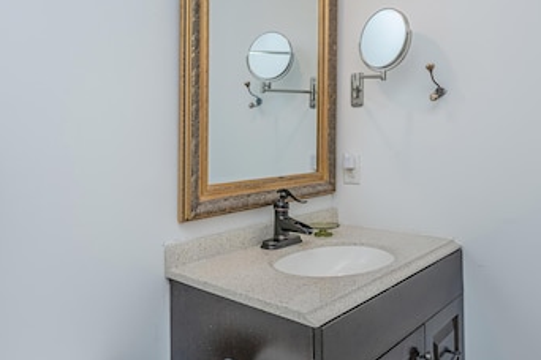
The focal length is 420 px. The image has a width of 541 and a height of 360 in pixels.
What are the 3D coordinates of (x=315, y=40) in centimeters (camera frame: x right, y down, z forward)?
(17, -55, 160)

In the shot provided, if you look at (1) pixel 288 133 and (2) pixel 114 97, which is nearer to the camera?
(2) pixel 114 97

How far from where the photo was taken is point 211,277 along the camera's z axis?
1073mm

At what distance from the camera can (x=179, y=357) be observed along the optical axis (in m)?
1.12

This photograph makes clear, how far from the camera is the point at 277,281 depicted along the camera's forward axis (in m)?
1.03

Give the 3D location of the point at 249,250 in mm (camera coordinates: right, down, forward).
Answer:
(-73, 220, 1342)

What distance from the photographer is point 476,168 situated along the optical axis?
1.41 m

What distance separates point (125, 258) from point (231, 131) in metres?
0.49

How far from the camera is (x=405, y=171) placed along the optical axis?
155 centimetres

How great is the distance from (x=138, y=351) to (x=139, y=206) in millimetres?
371

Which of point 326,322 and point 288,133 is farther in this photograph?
point 288,133

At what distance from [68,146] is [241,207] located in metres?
0.56

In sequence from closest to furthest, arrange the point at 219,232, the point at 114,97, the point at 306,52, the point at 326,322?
the point at 326,322
the point at 114,97
the point at 219,232
the point at 306,52

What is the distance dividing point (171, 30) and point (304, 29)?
0.61 metres

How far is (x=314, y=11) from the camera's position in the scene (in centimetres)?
158

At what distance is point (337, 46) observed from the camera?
167 cm

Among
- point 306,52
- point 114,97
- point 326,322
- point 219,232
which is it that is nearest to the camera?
point 326,322

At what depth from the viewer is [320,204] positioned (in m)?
1.69

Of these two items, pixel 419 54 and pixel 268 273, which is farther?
pixel 419 54

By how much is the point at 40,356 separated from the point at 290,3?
4.28ft

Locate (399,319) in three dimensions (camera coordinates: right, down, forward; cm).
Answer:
(32, 35, 109)

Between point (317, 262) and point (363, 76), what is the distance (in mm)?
738

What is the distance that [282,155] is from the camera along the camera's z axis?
1493 mm
